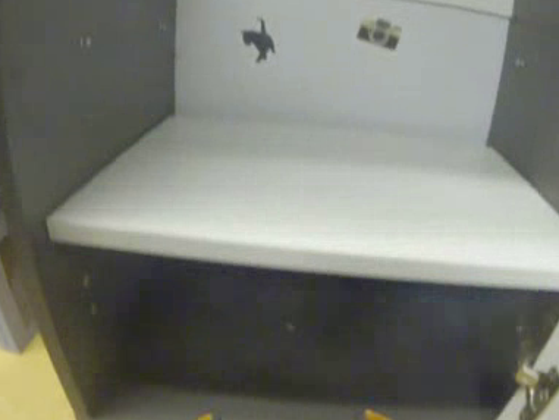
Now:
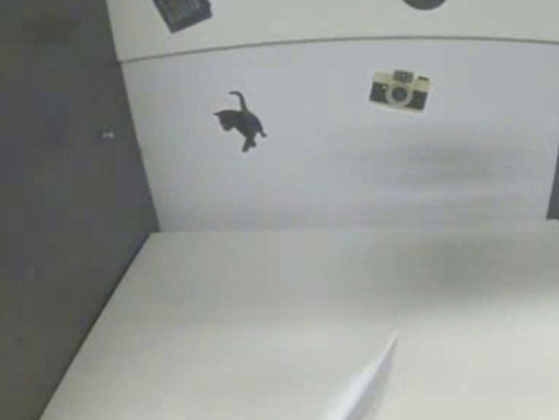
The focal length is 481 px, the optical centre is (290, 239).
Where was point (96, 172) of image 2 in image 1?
[149, 51]
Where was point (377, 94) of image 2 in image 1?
[363, 34]
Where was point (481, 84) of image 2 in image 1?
[441, 37]
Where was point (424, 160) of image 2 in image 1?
[392, 86]
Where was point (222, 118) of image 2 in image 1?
[245, 35]
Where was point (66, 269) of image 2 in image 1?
[118, 102]
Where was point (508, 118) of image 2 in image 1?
[458, 64]
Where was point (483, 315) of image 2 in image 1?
[423, 173]
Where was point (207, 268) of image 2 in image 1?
[216, 133]
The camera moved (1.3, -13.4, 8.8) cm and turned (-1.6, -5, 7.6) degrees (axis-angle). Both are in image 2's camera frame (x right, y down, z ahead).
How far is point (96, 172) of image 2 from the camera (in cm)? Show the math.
Same point in image 1: (149, 51)
Lens distortion: too large to triangulate
Depth ≈ 29.8 cm
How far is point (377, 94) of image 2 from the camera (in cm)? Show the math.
Same point in image 1: (363, 34)
Lens distortion: too large to triangulate
Depth ≈ 33.0 cm
